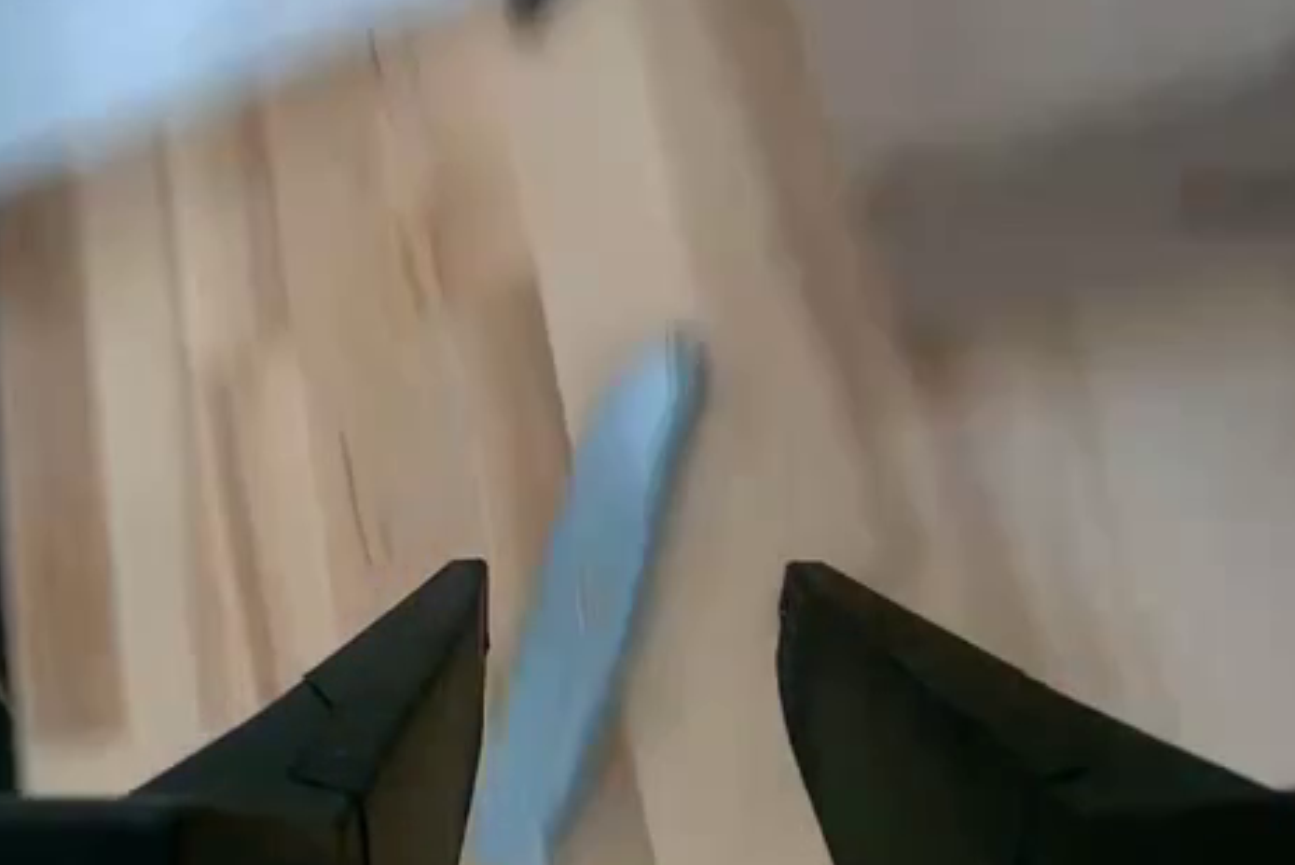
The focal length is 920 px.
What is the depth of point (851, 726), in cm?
8.4
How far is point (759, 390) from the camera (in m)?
0.250
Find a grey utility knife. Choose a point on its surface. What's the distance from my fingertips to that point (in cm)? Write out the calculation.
Where the fingertips would meet: pixel (640, 602), depth ≈ 10.9 cm
Grey utility knife: pixel (597, 569), depth ≈ 25.7 cm
Forward = object depth - fingertip depth = 25.7 - 10.9 = 14.8 cm
Right of the fingertips ≈ 0.2 cm
Down from the fingertips ≈ 1.6 cm
Straight-line distance = √(forward² + right² + down²) = √(14.8² + 0.2² + 1.6²) = 14.9 cm
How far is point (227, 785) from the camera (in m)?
0.058
